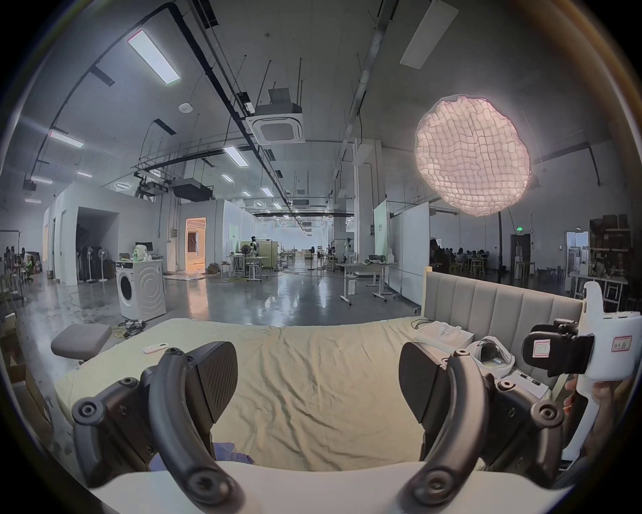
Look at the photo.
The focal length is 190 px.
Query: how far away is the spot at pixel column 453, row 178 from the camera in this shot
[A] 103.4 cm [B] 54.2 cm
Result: [A] 103.4 cm
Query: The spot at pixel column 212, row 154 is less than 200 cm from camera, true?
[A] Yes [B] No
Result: [B] No
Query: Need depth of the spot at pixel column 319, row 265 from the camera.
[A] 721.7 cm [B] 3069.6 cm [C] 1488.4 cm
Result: [A] 721.7 cm
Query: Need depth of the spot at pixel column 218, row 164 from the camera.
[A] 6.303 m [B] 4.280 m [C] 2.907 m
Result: [A] 6.303 m
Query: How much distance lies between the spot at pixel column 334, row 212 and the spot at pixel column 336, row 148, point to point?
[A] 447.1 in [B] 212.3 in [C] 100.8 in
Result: [C] 100.8 in
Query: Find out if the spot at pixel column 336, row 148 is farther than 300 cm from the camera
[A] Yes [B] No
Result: [A] Yes
